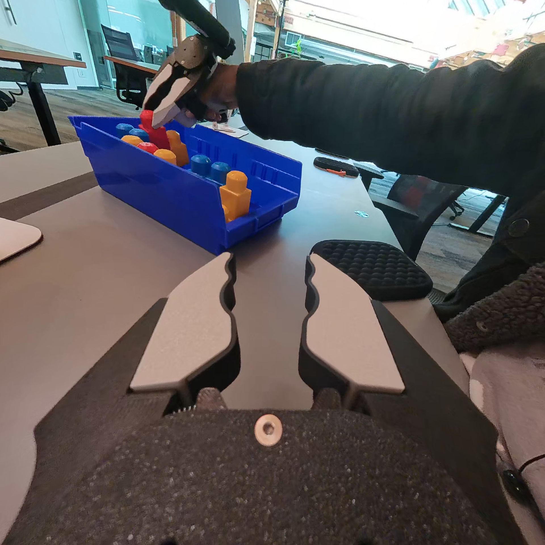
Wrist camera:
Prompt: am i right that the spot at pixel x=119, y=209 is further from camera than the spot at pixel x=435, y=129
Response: Yes.

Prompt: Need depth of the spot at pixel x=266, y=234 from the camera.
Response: 38.7 centimetres.

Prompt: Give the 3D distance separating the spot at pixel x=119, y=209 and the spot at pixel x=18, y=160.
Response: 24.7 centimetres.

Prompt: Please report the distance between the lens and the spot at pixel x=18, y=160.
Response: 40.8 centimetres.

